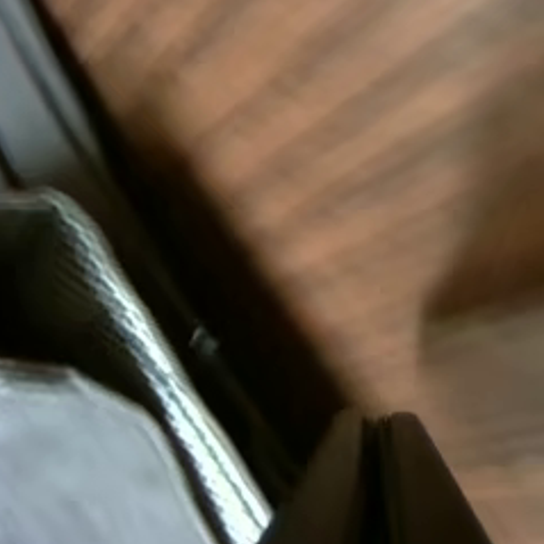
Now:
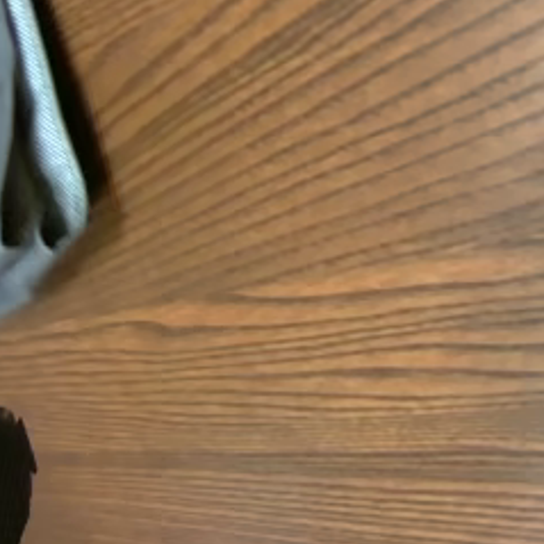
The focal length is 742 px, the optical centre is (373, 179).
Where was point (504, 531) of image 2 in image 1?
out of view
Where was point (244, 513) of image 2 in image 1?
out of view
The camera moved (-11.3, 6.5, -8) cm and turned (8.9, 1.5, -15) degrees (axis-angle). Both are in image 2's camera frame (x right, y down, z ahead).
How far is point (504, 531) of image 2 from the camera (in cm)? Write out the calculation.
In image 1: out of view, so can't triangulate
Depth ≈ 26.3 cm
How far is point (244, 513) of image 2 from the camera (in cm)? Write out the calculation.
In image 1: out of view, so can't triangulate
Depth ≈ 33.9 cm
